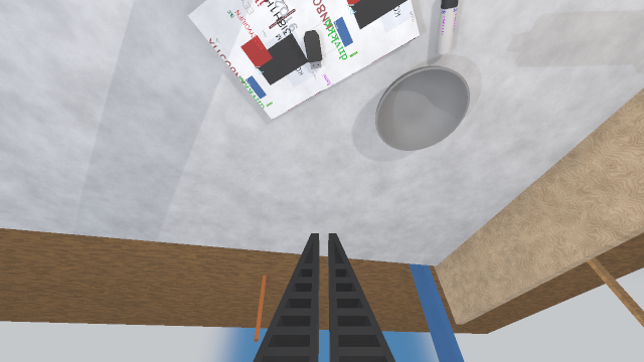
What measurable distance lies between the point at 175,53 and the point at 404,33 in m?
0.294

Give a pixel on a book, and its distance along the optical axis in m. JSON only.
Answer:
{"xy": [279, 43], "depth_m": 0.309}

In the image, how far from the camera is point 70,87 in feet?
1.152

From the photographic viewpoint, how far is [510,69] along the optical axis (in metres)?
0.360

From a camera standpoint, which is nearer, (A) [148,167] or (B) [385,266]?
(A) [148,167]

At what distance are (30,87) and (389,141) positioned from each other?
20.56 inches

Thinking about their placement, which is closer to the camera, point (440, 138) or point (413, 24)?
point (413, 24)

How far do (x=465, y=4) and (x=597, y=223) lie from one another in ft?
1.390

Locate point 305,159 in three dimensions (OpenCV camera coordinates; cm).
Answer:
(-3.1, -4.0, 45.9)

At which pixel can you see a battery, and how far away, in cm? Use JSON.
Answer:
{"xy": [446, 26], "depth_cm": 30.2}

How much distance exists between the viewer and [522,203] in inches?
21.52

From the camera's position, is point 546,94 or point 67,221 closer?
point 546,94

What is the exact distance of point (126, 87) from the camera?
354 mm

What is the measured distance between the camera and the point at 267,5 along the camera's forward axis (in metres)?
0.281

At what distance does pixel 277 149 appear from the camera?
1.446 feet

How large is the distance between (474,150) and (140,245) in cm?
266.7

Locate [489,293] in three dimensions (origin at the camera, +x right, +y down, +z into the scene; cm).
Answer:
(39.9, 26.7, 59.3)

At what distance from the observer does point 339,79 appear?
0.344m

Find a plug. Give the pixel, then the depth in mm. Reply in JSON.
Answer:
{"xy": [313, 48], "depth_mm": 307}

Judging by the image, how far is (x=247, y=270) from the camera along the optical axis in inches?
103.69

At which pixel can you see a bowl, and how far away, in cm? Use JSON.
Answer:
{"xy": [422, 108], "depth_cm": 39.2}
